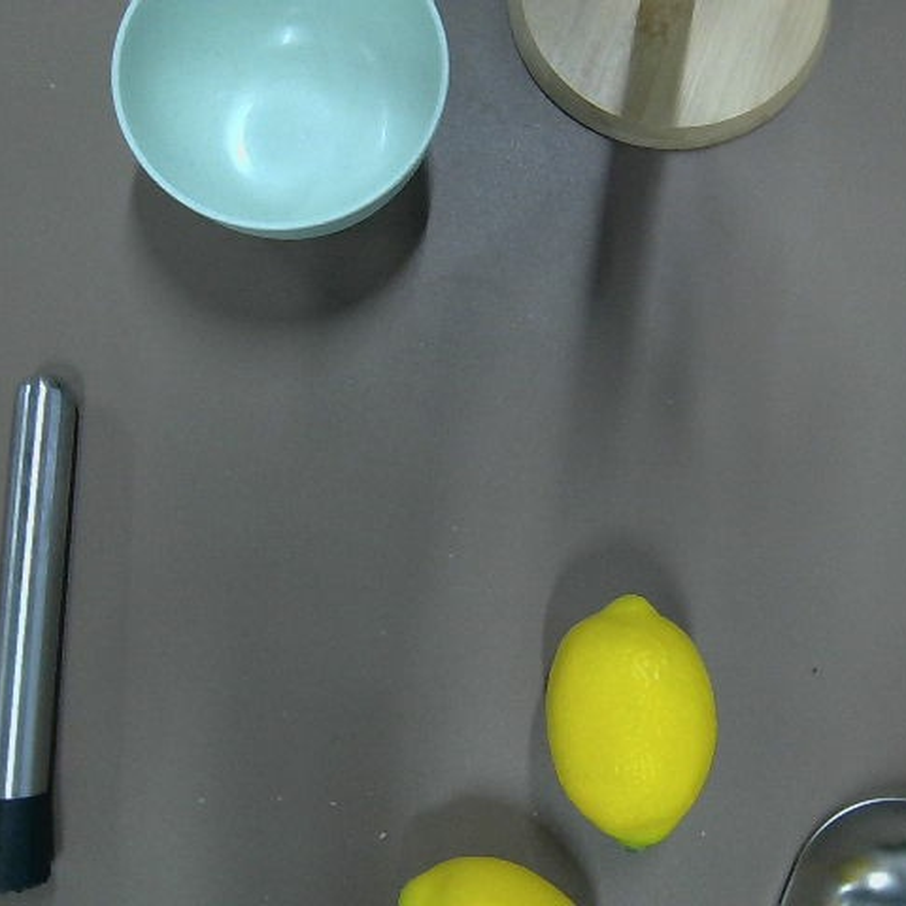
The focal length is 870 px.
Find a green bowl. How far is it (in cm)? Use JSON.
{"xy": [284, 117], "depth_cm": 39.7}
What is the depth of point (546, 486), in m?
0.382
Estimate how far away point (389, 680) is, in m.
0.372
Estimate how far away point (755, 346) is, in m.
0.390
